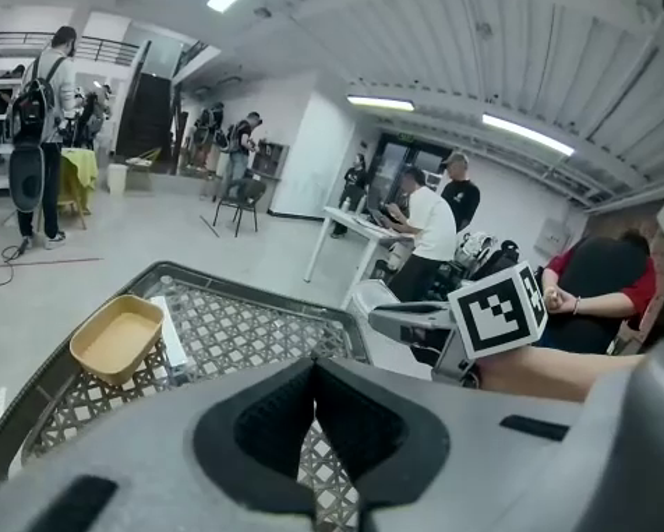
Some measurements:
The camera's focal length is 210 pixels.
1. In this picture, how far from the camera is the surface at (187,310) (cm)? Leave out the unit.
41.5
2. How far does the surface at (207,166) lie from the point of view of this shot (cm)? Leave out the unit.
419.3
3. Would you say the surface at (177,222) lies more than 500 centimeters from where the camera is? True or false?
false
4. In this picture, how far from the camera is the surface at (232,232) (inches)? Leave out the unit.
95.7
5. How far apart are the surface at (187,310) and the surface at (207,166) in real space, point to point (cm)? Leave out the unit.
522.7
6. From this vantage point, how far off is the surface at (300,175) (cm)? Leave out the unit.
369.7
